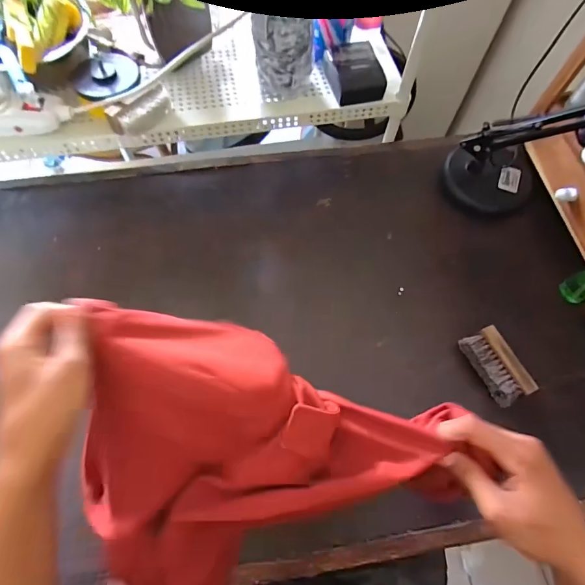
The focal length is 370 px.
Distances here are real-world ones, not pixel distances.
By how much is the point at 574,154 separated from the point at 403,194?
0.782ft

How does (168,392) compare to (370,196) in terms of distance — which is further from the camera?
(370,196)

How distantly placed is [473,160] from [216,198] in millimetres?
415

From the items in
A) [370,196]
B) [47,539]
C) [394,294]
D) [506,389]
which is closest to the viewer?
[47,539]

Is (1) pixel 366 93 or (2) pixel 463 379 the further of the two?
(1) pixel 366 93

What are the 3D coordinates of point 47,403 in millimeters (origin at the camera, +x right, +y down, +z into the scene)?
(-201, 91, 306)

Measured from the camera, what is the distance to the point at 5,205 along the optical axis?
1.957 feet

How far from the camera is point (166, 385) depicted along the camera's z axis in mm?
345

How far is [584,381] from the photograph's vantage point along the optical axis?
1.612 feet

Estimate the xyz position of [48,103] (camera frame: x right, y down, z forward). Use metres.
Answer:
(-0.348, -0.269, 0.534)

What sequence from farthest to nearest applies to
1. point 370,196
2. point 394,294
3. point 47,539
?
point 370,196 > point 394,294 > point 47,539

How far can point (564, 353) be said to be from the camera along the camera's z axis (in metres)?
0.513

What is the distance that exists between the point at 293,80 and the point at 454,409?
506 mm

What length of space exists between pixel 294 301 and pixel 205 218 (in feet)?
0.634

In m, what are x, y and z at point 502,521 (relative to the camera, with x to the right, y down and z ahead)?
(0.173, 0.189, 0.310)

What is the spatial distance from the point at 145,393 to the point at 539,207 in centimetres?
61.2

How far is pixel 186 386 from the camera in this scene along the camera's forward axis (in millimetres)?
345

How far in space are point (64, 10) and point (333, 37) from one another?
0.406 metres

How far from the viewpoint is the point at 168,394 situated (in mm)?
349

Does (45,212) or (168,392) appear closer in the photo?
(168,392)

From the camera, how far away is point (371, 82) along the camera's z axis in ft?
1.896

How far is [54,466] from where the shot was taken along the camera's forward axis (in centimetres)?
31.6

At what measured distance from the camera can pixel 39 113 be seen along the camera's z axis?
0.534 metres
